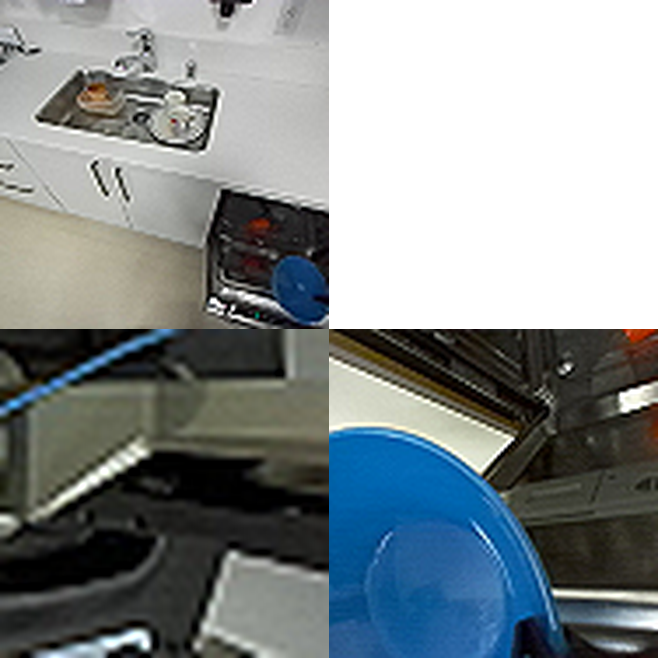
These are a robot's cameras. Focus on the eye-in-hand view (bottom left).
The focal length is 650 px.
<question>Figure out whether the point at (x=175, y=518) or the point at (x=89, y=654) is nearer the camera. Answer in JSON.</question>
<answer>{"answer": "point at (x=175, y=518)"}</answer>
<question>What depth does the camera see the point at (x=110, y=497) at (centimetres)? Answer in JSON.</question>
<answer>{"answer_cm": 33.4}</answer>
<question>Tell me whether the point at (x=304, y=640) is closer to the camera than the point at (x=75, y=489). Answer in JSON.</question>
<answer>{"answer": false}</answer>
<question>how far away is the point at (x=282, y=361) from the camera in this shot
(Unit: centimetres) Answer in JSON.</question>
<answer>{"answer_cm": 71.3}</answer>
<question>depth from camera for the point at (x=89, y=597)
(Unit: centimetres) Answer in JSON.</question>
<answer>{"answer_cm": 51.2}</answer>
